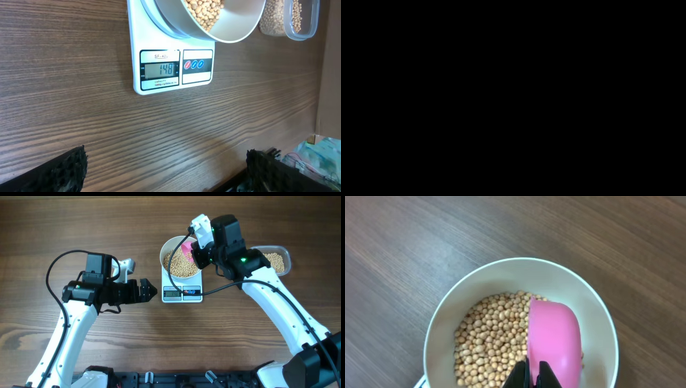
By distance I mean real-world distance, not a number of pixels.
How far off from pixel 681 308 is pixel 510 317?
23.7 cm

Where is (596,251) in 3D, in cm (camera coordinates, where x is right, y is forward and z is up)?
(12.2, 34.7, 6.0)

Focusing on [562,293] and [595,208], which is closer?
[562,293]

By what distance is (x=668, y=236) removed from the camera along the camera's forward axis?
346 mm

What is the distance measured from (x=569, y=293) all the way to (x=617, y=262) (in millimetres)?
139

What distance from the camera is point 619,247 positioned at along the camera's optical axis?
346 millimetres

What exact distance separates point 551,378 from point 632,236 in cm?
34.1

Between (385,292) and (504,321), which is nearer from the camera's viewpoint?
(504,321)

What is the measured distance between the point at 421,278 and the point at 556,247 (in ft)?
0.662

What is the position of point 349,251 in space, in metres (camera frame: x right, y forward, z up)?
(-0.253, 0.380, 0.062)

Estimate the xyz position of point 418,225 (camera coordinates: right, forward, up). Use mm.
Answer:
(-153, 387, 106)

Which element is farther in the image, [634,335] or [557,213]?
[557,213]

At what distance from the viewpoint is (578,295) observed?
23.6 cm

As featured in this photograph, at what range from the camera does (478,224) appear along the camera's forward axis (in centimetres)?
37.9

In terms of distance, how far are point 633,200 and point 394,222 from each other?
391mm

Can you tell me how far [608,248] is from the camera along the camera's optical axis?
13.67 inches

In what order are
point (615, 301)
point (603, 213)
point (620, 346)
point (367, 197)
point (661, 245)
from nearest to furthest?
point (620, 346)
point (615, 301)
point (661, 245)
point (603, 213)
point (367, 197)

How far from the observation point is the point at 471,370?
0.241 m

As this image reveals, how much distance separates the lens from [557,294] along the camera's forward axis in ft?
0.850

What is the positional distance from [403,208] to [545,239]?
24.1cm

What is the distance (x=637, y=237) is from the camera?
35.0 cm

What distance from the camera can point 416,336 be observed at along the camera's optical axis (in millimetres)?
324

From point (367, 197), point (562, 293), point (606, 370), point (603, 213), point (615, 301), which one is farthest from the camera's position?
point (367, 197)
